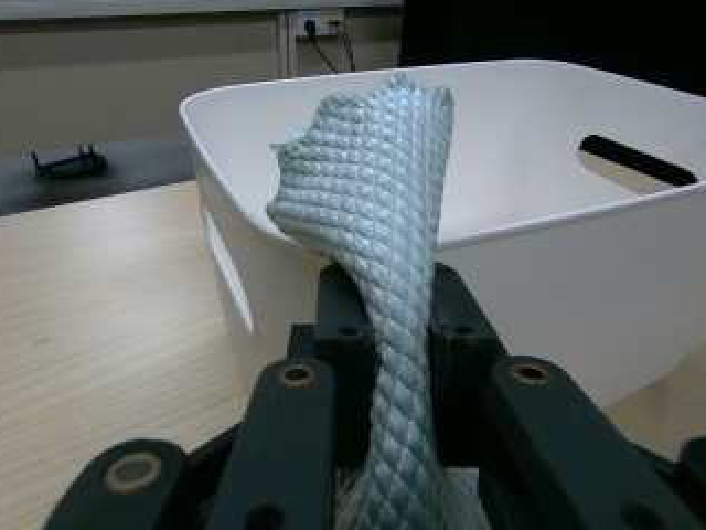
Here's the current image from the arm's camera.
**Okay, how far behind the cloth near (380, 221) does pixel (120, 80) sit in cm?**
129.4

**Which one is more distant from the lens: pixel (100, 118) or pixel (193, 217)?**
pixel (100, 118)

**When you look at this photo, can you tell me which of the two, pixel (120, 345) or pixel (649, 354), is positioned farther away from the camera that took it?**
pixel (120, 345)

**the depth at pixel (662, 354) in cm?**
26.2

